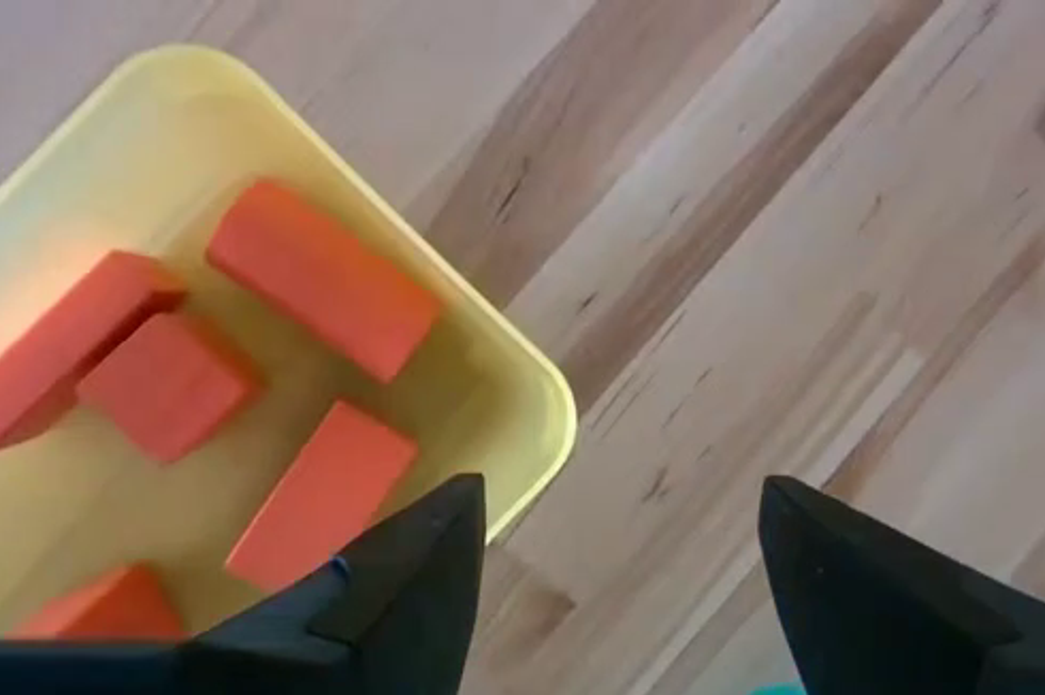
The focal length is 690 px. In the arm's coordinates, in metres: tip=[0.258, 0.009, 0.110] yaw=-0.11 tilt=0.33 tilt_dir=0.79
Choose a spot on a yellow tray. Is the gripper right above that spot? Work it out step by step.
Yellow tray: pixel (9, 523)
Going straight down, the gripper lands at: (527, 414)
Gap right in the picture ≈ -0.156 m
Gap up in the picture ≈ -0.028 m
Picture right, in the arm's axes = (cos(yaw), sin(yaw)) = (cos(-0.11), sin(-0.11)) = (0.994, -0.110)
Picture up, in the arm's axes = (-sin(yaw), cos(yaw)) = (0.110, 0.994)
Move = gap right × picture right + gap up × picture up = -0.156 × (0.994, -0.110) + (-0.028) × (0.110, 0.994) = (-0.158, -0.011) m
New position = tip + move = (0.258, 0.009) + (-0.158, -0.011) = (0.100, -0.002) m
Distance to move = √((-0.158)² + (-0.011)²) = 0.158 m
Lined up (within 0.02 m)? 0.158 ≥ 0.02, so no
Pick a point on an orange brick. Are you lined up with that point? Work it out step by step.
Orange brick: pixel (171, 382)
Going straight down, the gripper lands at: (527, 414)
Gap right in the picture ≈ -0.096 m
Gap up in the picture ≈ 0.016 m
Picture right, in the arm's axes = (cos(yaw), sin(yaw)) = (cos(-0.11), sin(-0.11)) = (0.994, -0.110)
Picture up, in the arm's axes = (-sin(yaw), cos(yaw)) = (0.110, 0.994)
Move = gap right × picture right + gap up × picture up = -0.096 × (0.994, -0.110) + 0.016 × (0.110, 0.994) = (-0.094, 0.026) m
New position = tip + move = (0.258, 0.009) + (-0.094, 0.026) = (0.164, 0.035) m
Distance to move = √((-0.094)² + 0.026²) = 0.098 m
Lined up (within 0.02 m)? 0.098 ≥ 0.02, so no
